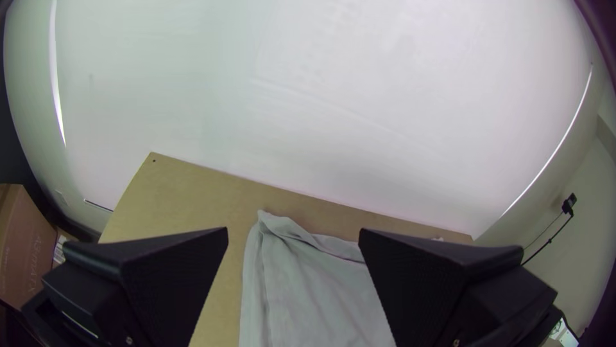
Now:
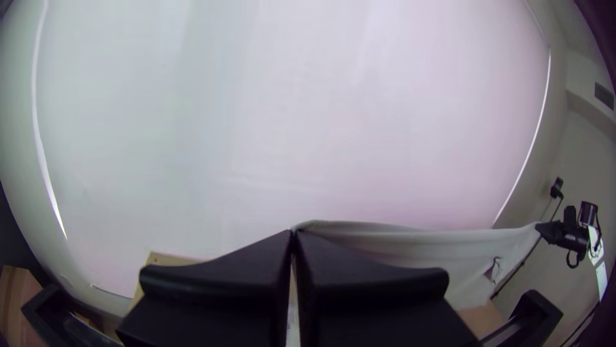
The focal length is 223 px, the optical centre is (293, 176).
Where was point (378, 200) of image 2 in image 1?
[407, 132]
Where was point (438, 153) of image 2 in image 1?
[474, 103]
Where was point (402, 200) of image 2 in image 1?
[429, 141]
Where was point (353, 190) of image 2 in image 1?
[383, 112]
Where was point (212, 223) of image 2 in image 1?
[218, 120]
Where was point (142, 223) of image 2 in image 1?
[140, 119]
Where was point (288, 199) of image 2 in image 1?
[311, 104]
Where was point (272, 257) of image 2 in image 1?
on the gripper
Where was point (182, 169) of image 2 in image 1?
[197, 53]
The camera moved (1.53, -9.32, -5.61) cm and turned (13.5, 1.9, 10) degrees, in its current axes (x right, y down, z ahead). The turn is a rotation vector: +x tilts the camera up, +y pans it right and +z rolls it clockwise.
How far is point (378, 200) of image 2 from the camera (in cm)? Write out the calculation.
Same point in image 1: (407, 132)
Lens distortion: too large to triangulate
Estimated depth ≈ 53.2 cm
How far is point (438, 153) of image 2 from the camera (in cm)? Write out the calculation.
Same point in image 1: (474, 103)
Lens distortion: too large to triangulate
Estimated depth ≈ 49.8 cm
